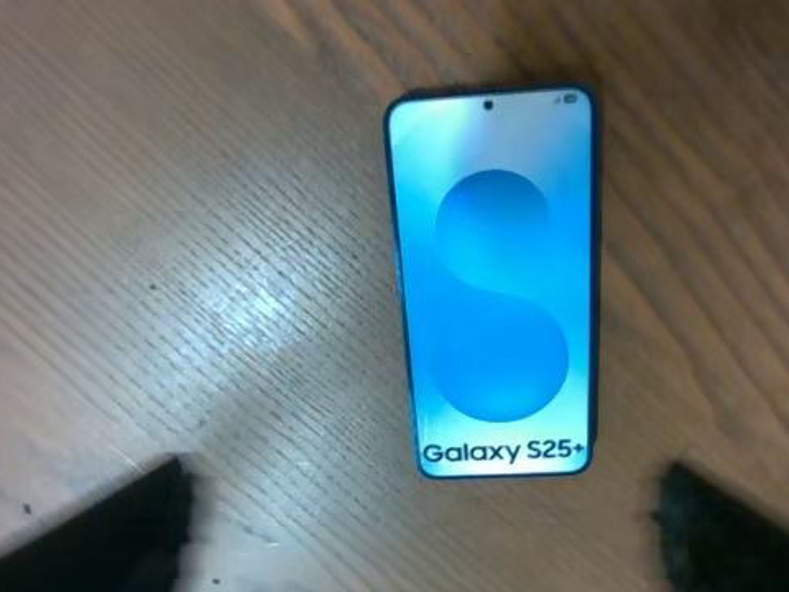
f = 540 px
Left or right: where is the phone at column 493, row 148 relative to the jaws? Tell me briefly.
Right, I think.

How far must I push the gripper forward so the fingertips line up with the phone? Roughly is fine. Tell me briefly.
123 mm or so.

Please tell me how far I should go up or down in the end effector's frame to center on the phone. Roughly is fine. Tell me briefly.
Just 36 mm up.

